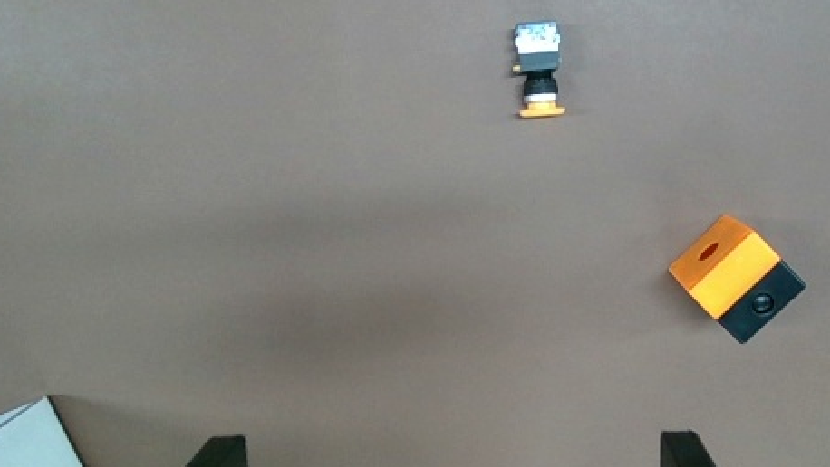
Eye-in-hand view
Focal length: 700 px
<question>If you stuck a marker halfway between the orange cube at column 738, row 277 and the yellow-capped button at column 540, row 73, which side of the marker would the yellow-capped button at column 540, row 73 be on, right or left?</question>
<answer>left</answer>
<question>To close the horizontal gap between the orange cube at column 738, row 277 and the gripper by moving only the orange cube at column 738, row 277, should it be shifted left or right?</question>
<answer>left</answer>
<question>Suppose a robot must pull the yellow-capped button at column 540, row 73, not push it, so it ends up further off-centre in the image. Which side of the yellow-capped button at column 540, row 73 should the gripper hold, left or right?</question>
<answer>right</answer>
